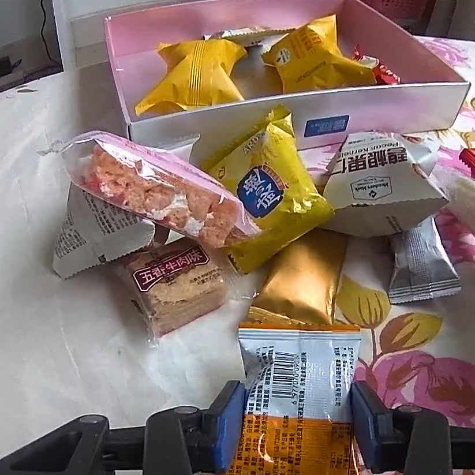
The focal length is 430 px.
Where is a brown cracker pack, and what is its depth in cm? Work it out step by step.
Pixel: (173, 284)
Opposite edges: (159, 245), (197, 319)
Size in the image = √((197 - 159)² + (319 - 245)²) = 83 px
Real size ≈ 3.9 cm
Distance from the camera = focal length × real size / size in the image = 430 × 3.9 / 83 = 20.2 cm
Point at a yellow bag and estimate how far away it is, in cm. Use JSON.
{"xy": [272, 188], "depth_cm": 20.5}
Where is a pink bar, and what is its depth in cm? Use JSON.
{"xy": [153, 193], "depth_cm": 16.3}
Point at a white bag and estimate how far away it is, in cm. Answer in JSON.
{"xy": [381, 188], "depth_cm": 19.9}
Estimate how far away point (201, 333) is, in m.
0.196
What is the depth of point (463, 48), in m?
0.445
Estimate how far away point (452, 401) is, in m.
0.192
